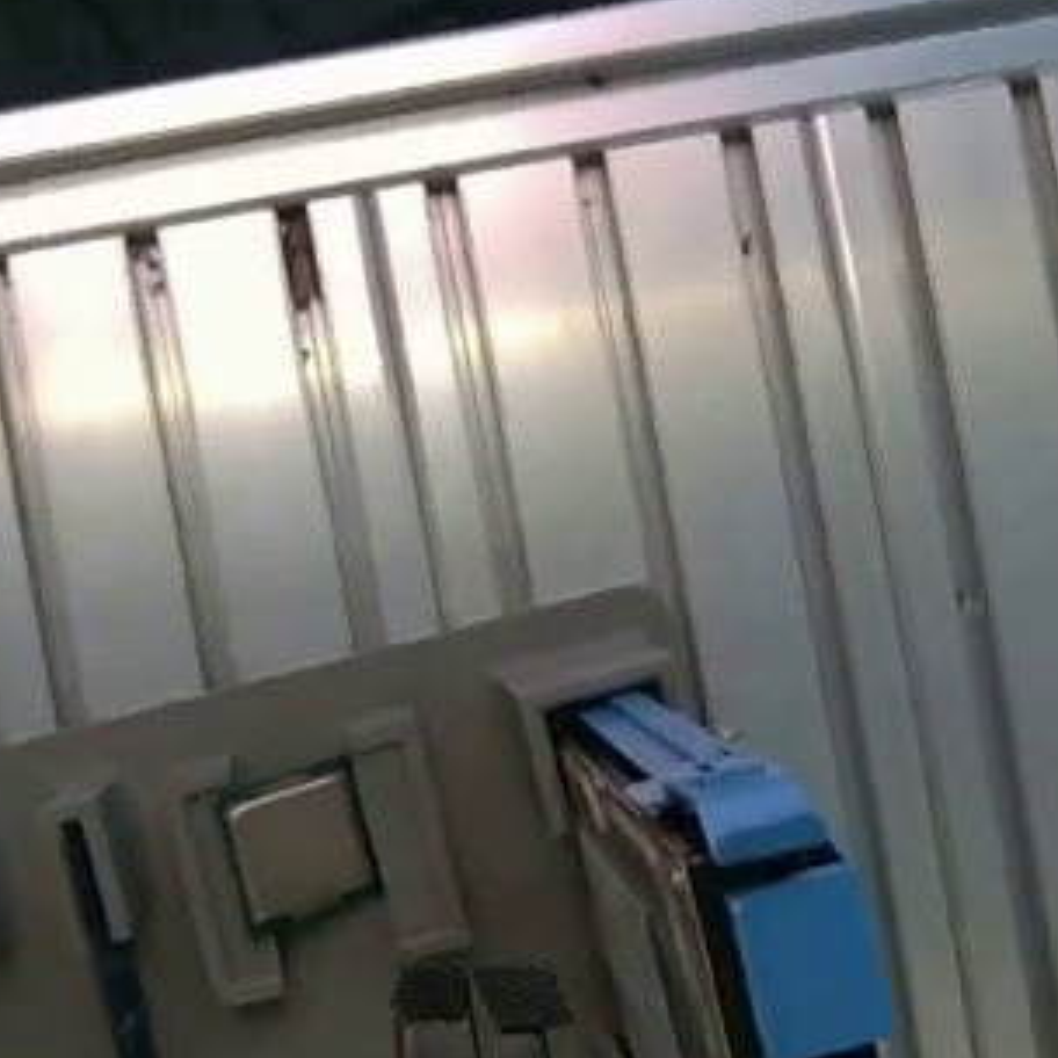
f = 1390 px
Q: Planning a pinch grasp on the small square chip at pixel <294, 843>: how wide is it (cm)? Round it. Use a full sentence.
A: Width-wise, the small square chip at pixel <294, 843> comes in at 3 cm.
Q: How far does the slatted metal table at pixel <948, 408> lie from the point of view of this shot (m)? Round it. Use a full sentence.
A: The distance between the lens and the slatted metal table at pixel <948, 408> is 0.37 m.
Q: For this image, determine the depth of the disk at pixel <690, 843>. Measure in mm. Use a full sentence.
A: The depth of the disk at pixel <690, 843> is 210 mm.
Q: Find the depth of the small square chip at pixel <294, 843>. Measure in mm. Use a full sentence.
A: From the lens, the small square chip at pixel <294, 843> is about 341 mm away.
